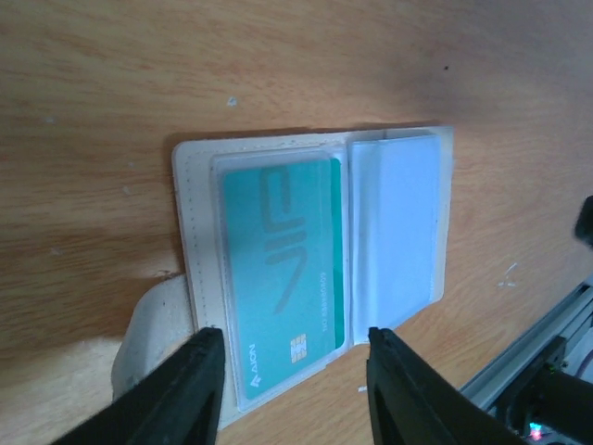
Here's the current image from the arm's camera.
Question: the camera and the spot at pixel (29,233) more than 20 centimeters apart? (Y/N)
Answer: N

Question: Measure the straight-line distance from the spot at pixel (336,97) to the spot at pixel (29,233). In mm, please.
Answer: about 116 millimeters

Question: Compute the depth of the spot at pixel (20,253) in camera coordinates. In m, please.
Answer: about 0.089 meters

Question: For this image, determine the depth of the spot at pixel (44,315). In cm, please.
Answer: about 9.4 centimeters

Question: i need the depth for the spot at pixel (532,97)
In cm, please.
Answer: about 28.5 centimeters

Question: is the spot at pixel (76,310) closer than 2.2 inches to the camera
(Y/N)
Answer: N

